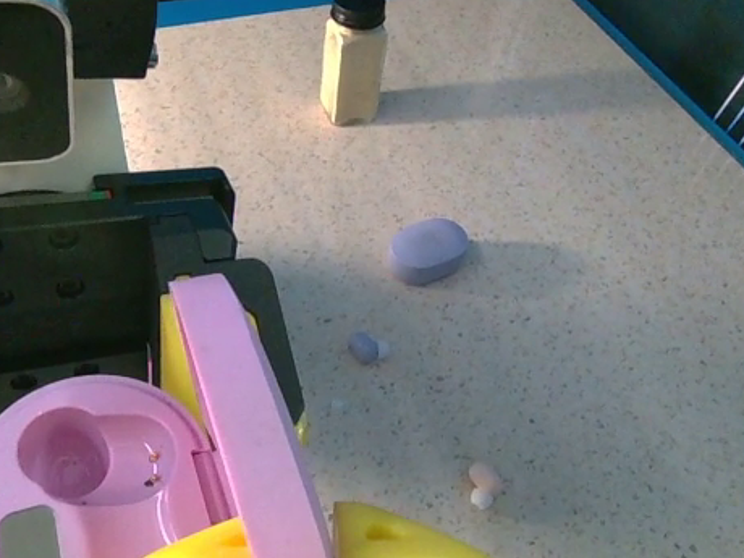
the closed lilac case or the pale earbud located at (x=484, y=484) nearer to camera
the pale earbud

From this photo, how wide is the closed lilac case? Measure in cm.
around 6.1 centimetres

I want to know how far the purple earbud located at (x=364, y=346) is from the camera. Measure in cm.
around 41.6 centimetres

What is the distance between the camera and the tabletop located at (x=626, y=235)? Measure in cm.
around 49.9 centimetres

